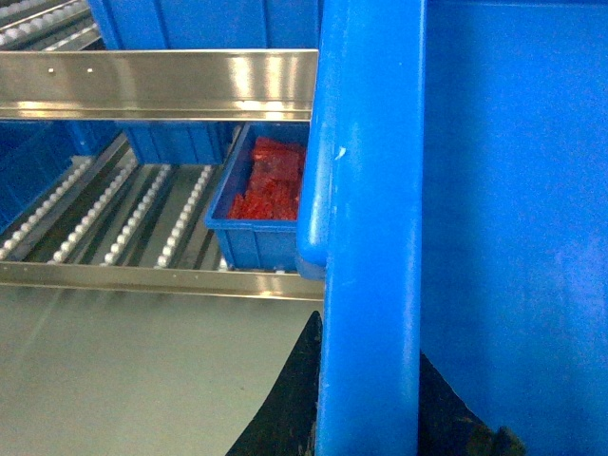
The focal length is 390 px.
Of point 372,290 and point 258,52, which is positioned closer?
point 372,290

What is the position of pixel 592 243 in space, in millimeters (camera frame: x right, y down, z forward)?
(159, 3, 218)

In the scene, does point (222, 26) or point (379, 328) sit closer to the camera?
point (379, 328)

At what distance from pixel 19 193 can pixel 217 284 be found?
713 mm

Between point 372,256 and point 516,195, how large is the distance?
8.19 inches

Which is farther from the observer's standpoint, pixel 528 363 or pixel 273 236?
pixel 273 236

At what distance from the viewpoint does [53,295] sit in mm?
1327

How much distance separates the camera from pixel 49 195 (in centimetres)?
124.1

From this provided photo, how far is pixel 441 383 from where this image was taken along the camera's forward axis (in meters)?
0.07

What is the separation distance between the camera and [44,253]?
1.07m

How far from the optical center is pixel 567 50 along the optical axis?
25.2 cm

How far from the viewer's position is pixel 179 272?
0.96 meters

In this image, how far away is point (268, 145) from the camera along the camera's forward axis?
1165 mm

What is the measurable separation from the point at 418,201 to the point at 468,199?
17.9 centimetres

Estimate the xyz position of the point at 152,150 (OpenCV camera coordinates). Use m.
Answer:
(-0.540, -0.296, 1.288)

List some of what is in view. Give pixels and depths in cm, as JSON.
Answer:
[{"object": "smaller blue box", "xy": [257, 245], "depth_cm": 92.2}, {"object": "shiny steel rail", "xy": [162, 85], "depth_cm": 56.7}]

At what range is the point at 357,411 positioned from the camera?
2.37 inches

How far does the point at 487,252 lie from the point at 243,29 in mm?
442
